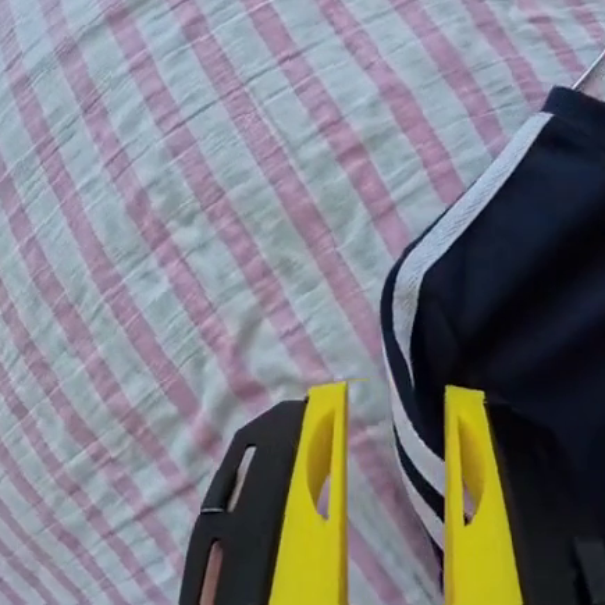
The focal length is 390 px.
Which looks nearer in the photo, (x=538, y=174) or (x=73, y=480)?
(x=538, y=174)

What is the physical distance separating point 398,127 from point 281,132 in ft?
0.173

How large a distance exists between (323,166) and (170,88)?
8.7 cm

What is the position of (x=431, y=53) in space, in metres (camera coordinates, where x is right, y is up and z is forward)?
(0.055, 0.124, 0.167)

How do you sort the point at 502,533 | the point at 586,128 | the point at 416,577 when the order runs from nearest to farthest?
the point at 502,533 < the point at 586,128 < the point at 416,577

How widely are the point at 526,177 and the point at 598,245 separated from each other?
0.167ft

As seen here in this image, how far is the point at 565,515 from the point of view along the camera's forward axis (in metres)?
0.061

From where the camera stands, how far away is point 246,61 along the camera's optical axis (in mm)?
177

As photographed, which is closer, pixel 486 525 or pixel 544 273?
pixel 486 525

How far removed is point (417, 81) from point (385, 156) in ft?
0.137

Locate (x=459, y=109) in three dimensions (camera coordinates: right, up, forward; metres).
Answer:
(0.068, 0.095, 0.167)

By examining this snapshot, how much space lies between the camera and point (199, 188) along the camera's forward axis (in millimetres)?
182

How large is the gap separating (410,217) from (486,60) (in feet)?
0.301

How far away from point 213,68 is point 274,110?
0.040 metres

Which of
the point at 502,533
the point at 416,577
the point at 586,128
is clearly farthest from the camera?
the point at 416,577

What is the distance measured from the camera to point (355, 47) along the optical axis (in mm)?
172

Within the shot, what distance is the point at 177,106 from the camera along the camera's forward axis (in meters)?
0.180

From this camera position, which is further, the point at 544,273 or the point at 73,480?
the point at 73,480

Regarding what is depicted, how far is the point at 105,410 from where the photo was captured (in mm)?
189

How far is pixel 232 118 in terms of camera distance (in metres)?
0.179

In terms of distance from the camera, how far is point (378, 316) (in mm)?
179

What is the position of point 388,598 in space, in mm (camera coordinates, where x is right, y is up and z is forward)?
(45, -173, 182)

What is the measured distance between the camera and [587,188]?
15.2 centimetres
